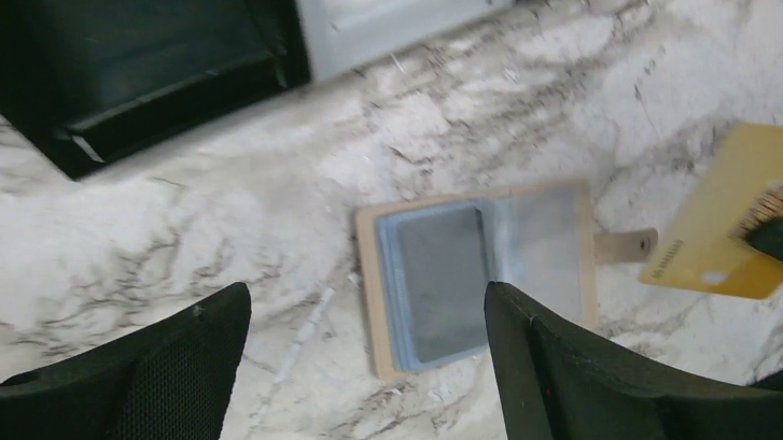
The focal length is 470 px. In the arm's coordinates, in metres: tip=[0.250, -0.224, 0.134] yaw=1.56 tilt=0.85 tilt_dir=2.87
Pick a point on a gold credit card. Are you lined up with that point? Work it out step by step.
Gold credit card: pixel (773, 176)
Going straight down, the gripper lands at: (314, 252)
Gap right in the image ≈ 0.136 m
Gap up in the image ≈ 0.036 m
Image right, in the arm's axes = (cos(yaw), sin(yaw)) = (cos(1.56), sin(1.56)) = (0.011, 1.000)
Image up, in the arm's axes = (-sin(yaw), cos(yaw)) = (-1.000, 0.011)
Move = gap right × image right + gap up × image up = 0.136 × (0.011, 1.000) + 0.036 × (-1.000, 0.011) = (-0.035, 0.136) m
Target = tip + move = (0.250, -0.224) + (-0.035, 0.136) = (0.215, -0.088) m
Distance to move = √((-0.035)² + 0.136²) = 0.140 m
Lined up (within 0.02 m)? 0.140 ≥ 0.02, so no
